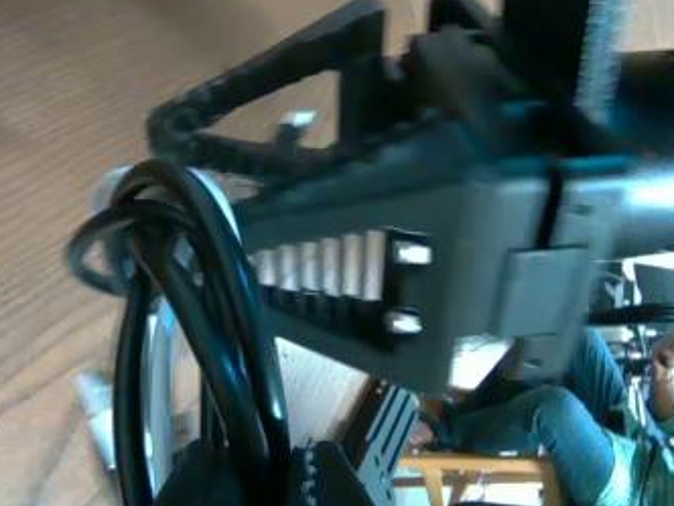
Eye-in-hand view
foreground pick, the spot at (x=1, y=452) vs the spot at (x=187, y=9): The spot at (x=1, y=452).
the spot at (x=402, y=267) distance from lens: 5.6 inches.
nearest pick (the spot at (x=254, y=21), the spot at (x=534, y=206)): The spot at (x=534, y=206).
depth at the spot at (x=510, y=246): 5.4 inches.
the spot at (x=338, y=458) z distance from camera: 3.4 inches.
